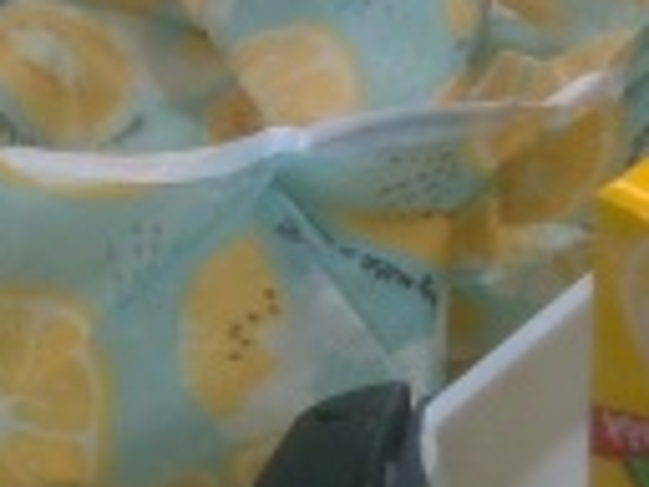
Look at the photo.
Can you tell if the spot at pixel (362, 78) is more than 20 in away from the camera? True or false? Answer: false
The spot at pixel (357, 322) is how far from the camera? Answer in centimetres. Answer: 20.4 cm
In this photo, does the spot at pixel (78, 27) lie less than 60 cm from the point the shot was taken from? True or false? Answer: true
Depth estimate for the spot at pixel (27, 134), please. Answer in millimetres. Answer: 329 mm
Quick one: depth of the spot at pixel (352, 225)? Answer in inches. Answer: 8.5 in
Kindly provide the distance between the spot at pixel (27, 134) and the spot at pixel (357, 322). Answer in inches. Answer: 6.2 in
